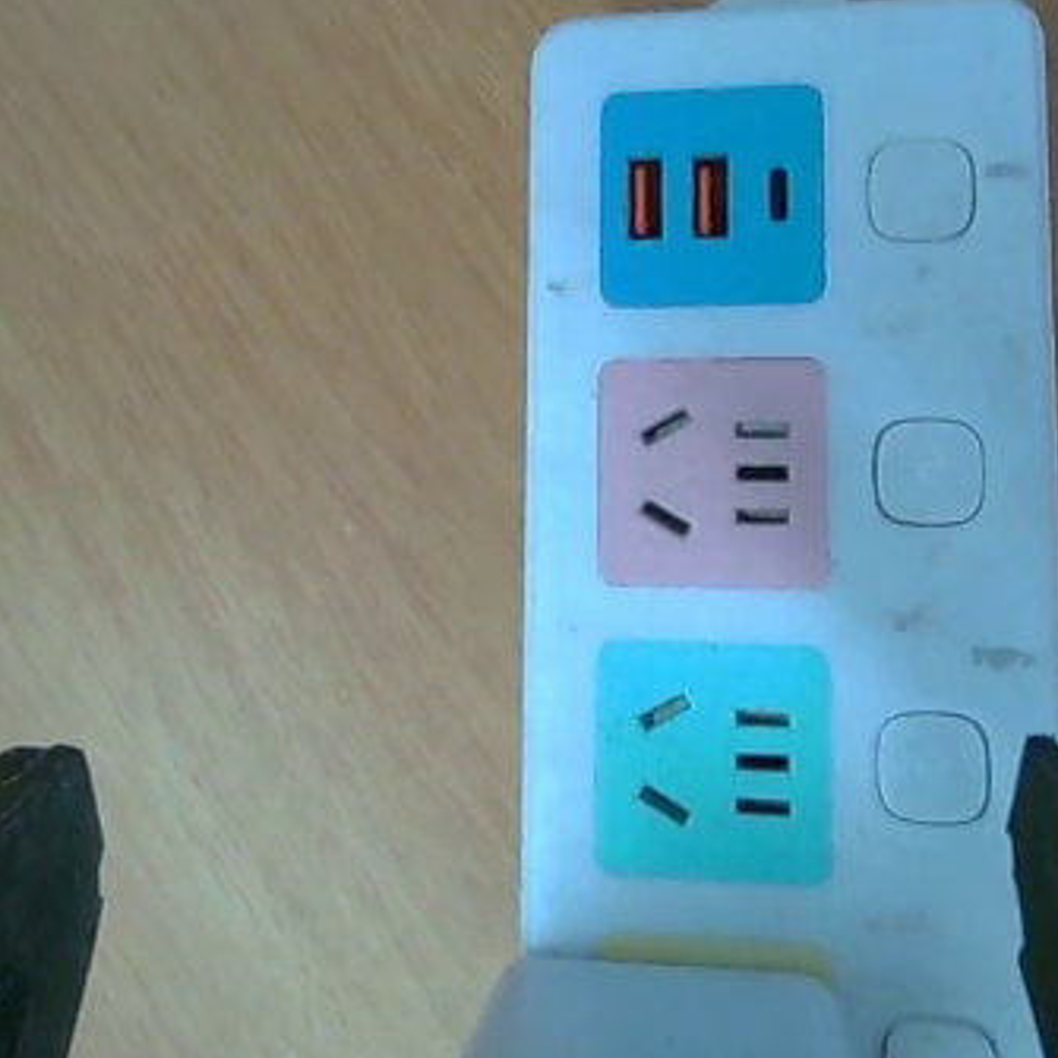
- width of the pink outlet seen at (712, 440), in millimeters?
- roughly 33mm
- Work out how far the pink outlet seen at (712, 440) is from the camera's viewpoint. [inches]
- roughly 7.3in
